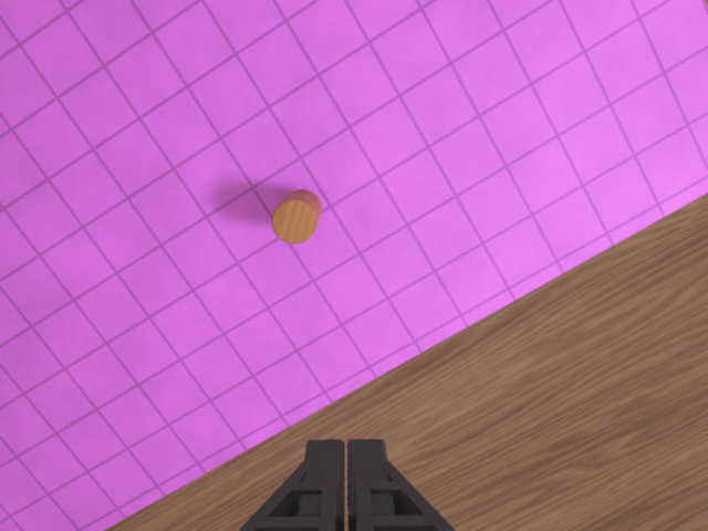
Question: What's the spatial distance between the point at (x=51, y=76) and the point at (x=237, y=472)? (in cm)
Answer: 127.0 cm.

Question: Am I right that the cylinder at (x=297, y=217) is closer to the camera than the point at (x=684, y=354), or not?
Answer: Yes.

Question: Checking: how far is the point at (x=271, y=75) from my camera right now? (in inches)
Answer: 16.7 in.

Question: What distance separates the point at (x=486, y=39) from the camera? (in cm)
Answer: 41.8 cm.

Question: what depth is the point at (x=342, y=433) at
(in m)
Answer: 1.461 m.

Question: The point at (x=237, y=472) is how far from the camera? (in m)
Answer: 1.489 m.

